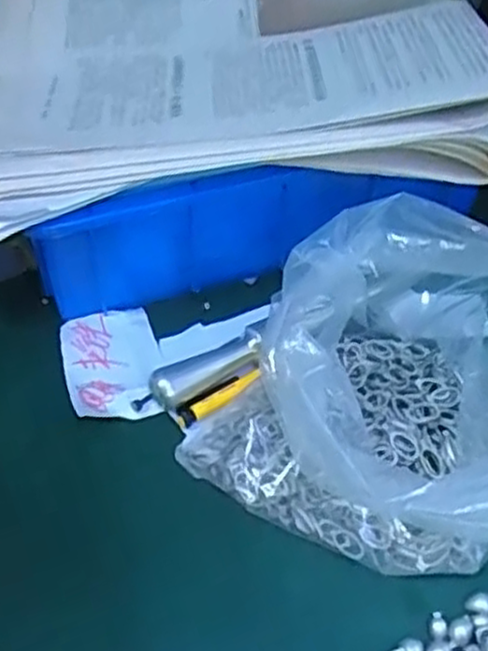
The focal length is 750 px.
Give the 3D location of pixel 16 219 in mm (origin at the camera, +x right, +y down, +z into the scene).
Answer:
(-108, -51, 352)

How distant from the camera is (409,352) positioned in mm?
388

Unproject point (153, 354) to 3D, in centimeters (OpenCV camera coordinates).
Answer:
(-5.0, 1.6, 41.7)

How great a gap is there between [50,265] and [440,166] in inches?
8.13

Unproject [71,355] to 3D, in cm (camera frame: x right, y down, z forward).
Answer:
(-9.5, 1.7, 41.1)

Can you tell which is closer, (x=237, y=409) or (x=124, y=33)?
(x=237, y=409)

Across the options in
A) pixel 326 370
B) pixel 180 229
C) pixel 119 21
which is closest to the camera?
pixel 326 370

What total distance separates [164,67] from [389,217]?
158 millimetres

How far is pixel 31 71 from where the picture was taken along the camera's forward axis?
42.2 centimetres

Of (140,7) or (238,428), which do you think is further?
(140,7)

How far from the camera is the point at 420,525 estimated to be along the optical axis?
0.336 m

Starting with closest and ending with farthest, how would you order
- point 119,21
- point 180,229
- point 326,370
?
point 326,370 → point 180,229 → point 119,21

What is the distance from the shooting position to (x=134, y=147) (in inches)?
14.67

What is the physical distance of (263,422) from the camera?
0.366 m

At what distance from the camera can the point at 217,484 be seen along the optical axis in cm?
36.0

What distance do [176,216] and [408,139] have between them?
12.3 centimetres

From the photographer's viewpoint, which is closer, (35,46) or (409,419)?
(409,419)

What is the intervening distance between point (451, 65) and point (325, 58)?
2.65 inches

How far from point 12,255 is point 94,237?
0.065 meters

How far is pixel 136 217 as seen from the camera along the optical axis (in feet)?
1.249

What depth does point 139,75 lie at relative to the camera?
1.370 ft

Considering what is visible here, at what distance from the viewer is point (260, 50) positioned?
419 mm

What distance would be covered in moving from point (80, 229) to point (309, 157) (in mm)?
119
